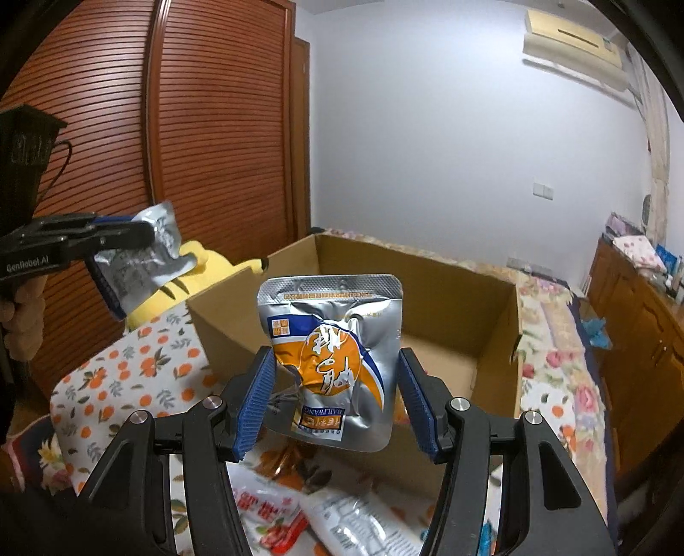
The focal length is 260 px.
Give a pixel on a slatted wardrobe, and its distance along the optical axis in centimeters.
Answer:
(193, 150), 74.9 centimeters

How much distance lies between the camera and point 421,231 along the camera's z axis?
2001mm

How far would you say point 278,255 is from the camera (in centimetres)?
34.9

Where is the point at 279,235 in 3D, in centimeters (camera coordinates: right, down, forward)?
(-28.1, -24.4, 131.6)

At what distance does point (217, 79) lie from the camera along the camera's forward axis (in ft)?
2.289

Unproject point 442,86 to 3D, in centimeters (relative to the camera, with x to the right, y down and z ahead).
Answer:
(77.4, -141.1, 137.9)

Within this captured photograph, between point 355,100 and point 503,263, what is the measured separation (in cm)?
174.1

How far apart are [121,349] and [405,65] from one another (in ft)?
7.307

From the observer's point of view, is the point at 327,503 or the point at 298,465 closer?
the point at 327,503

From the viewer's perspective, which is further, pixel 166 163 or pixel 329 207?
pixel 329 207

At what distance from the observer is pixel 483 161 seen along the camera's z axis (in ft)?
4.962

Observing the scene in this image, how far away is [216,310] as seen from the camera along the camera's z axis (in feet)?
0.905

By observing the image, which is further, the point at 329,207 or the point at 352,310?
the point at 329,207

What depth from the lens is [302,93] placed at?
5.659 feet

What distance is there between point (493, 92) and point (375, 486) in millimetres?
2123

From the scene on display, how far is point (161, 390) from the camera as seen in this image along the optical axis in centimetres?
27.3

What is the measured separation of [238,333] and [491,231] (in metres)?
1.973

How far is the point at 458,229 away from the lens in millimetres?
1841
